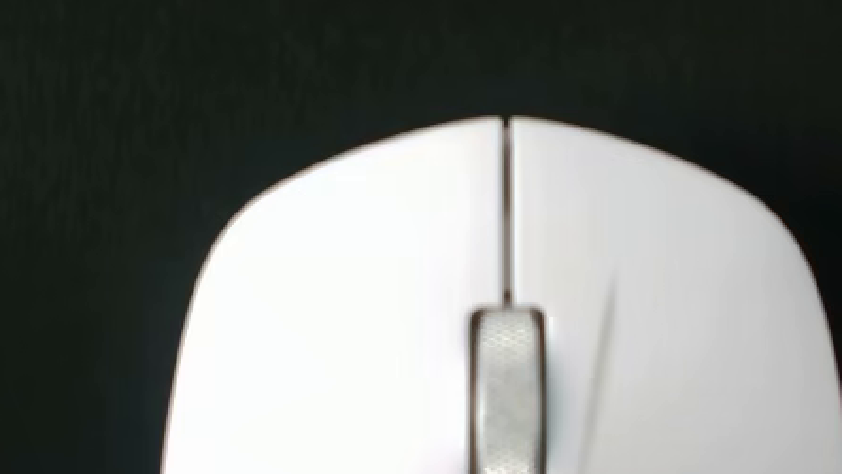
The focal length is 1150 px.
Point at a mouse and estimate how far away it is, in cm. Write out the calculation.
Location: (508, 420)
Edge pixels: (172, 398), (841, 398)
Span in pixels = 841 - 172 = 669 px
True span ≈ 5.5 cm
Depth = focal length · true span / span in pixels = 1150 · 5.5 / 669 = 9.5 cm
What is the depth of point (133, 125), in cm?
12.2
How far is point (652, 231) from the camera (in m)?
0.096
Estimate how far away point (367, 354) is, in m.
0.093
